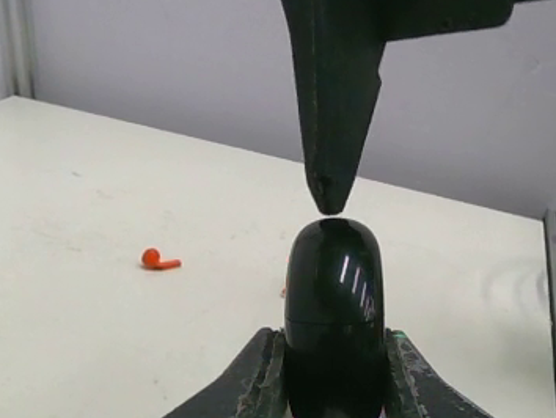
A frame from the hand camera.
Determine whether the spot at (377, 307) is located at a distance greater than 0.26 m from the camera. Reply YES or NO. NO
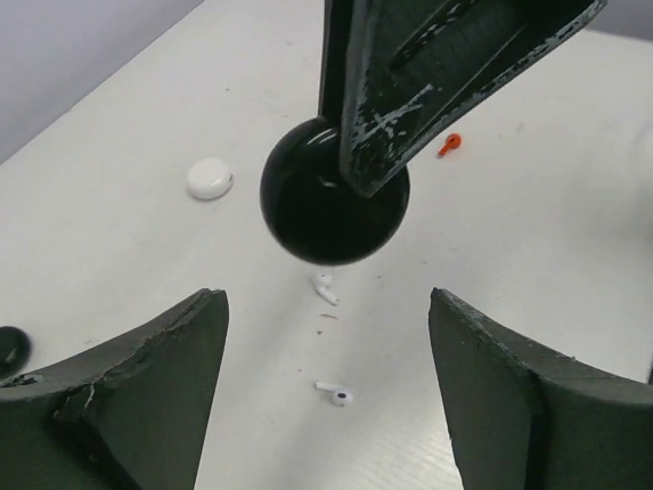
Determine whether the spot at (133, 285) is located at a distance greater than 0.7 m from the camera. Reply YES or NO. NO
